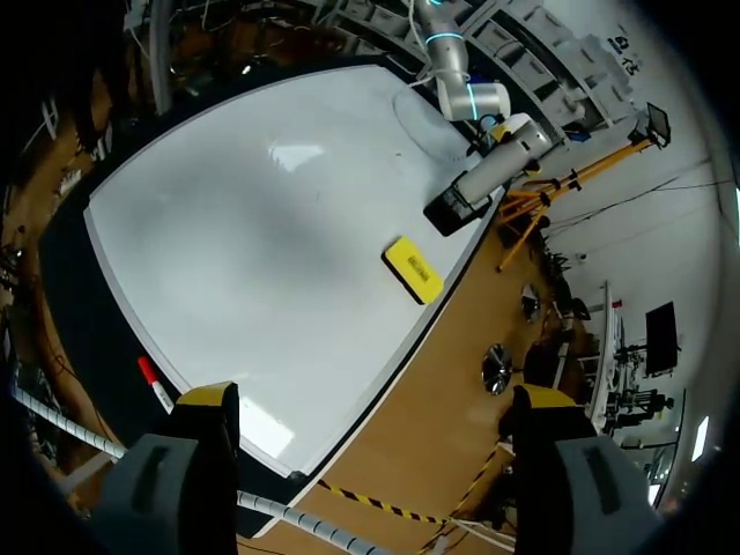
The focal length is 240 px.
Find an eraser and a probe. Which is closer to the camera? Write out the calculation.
Eraser: pixel (413, 267), depth ≈ 38.1 cm
Probe: pixel (500, 171), depth ≈ 30.2 cm
Comparison: 30.2 < 38.1
Closer: probe
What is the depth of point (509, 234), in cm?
201.0
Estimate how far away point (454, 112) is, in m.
0.39
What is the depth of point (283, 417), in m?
0.27
